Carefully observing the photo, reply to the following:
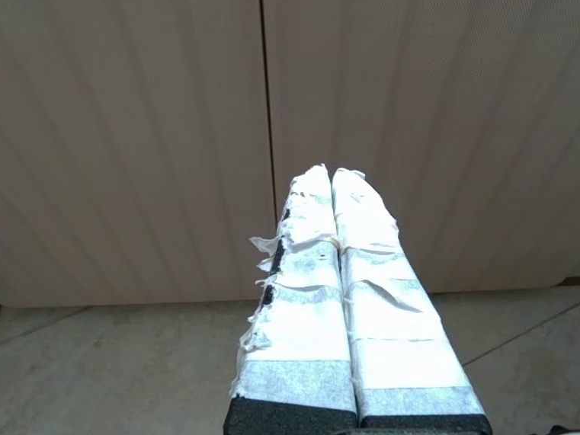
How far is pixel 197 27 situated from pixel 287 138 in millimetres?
137

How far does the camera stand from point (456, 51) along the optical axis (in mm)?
385

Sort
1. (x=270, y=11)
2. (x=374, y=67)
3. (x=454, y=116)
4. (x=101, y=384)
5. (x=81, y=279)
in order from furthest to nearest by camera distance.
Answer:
1. (x=101, y=384)
2. (x=81, y=279)
3. (x=454, y=116)
4. (x=374, y=67)
5. (x=270, y=11)

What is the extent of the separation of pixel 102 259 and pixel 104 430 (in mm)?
265

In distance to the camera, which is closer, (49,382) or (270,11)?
(270,11)

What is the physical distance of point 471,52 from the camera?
0.39m

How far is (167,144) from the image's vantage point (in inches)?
18.15

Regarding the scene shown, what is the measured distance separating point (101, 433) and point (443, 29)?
68.5 centimetres

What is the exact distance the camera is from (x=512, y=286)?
76.4cm

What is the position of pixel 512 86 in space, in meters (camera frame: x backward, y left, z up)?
(-0.419, -0.189, 0.111)

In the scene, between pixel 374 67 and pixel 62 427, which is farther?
pixel 62 427

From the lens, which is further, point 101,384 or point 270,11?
point 101,384

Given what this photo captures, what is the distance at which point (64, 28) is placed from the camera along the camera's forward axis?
35.4cm

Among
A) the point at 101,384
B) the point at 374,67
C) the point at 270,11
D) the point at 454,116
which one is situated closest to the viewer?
the point at 270,11

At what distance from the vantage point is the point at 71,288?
71.2 cm

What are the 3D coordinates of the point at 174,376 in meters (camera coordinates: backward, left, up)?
(-0.754, 0.175, -0.243)

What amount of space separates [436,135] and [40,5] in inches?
13.48

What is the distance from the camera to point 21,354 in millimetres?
777

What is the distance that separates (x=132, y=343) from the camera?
785 mm

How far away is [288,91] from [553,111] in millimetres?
242

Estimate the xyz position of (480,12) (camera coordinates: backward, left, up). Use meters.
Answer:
(-0.356, -0.137, 0.148)

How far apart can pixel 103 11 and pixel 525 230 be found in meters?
0.54

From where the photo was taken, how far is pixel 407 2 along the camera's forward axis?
0.35 meters
